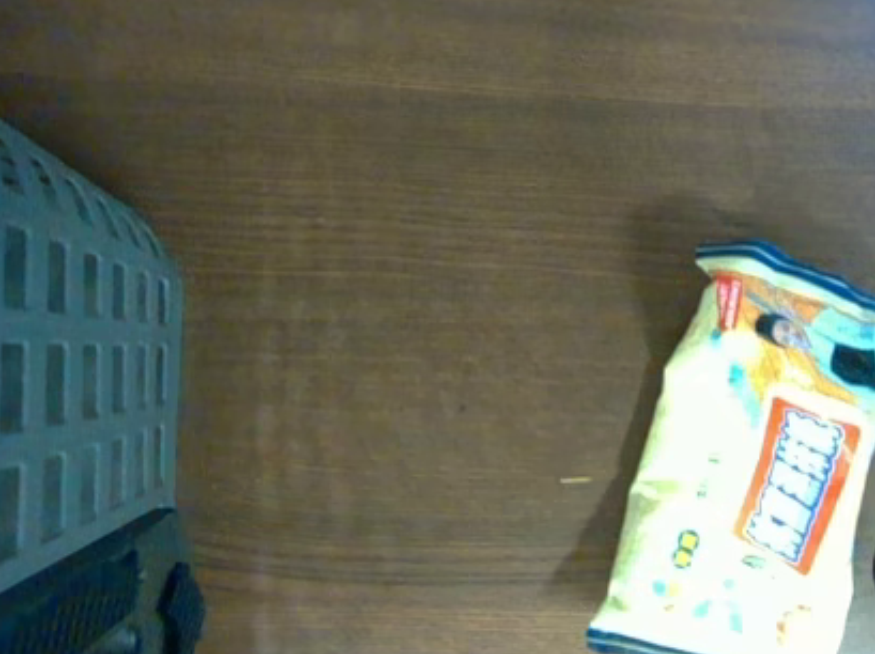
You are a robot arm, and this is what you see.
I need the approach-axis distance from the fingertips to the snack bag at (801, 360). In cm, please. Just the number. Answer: 22.0
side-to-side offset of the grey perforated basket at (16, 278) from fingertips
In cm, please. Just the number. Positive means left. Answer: 15.4
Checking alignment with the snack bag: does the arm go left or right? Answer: right
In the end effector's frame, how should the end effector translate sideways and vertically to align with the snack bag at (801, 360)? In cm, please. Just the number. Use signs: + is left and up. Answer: (-12.7, -10.3)
